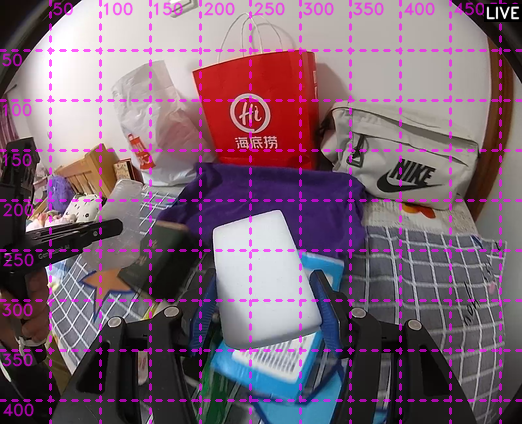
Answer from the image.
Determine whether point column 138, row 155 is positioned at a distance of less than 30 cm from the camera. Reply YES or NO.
NO.
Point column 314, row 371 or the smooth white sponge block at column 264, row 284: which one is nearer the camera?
The smooth white sponge block at column 264, row 284.
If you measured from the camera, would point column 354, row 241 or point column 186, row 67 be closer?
Point column 354, row 241.
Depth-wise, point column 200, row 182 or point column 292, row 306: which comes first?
Point column 292, row 306.
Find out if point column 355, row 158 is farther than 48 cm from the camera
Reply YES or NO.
NO.
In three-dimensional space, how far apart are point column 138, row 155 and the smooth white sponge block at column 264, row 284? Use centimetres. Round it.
49 cm.
